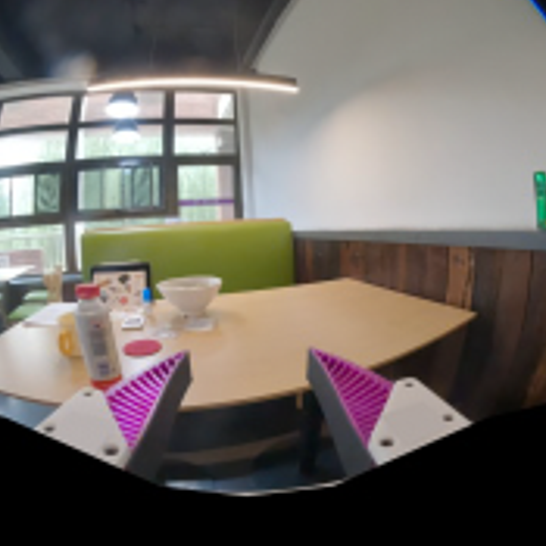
The range from the camera to the light wooden table near (319, 338) is 598 millimeters.
The white bowl near (188, 301) appears at a camera distance of 743 millimeters.
In camera coordinates, the spot at pixel (397, 254) has a depth of 923 millimeters.
The distance of the spot at pixel (88, 375) from the white bowl near (188, 301) is about 387 millimeters.
The offset in depth of the spot at pixel (166, 201) relative to the green bench seat near (195, 251) is 1628 millimeters.
The distance between the camera and the spot at pixel (241, 347) comes out to 560 millimeters.
The photo places the spot at pixel (344, 357) at a depth of 492 millimeters.
